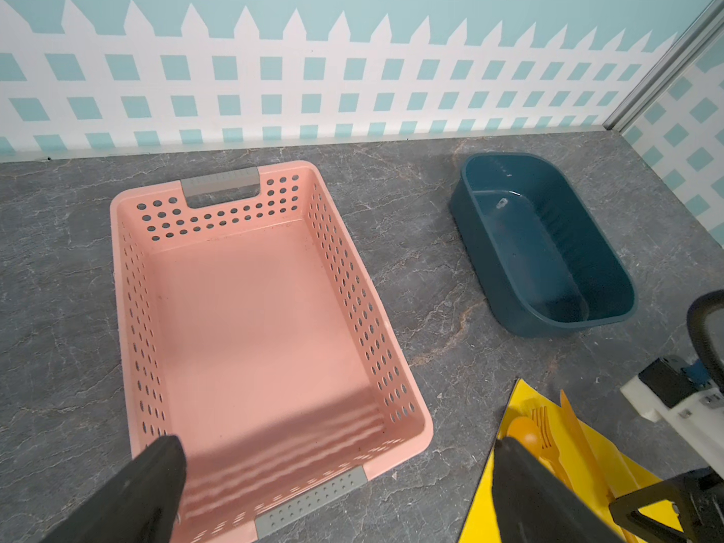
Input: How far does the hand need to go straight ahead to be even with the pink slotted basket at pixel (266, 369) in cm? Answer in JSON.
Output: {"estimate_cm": 20.6}
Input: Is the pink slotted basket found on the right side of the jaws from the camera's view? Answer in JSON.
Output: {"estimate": false}
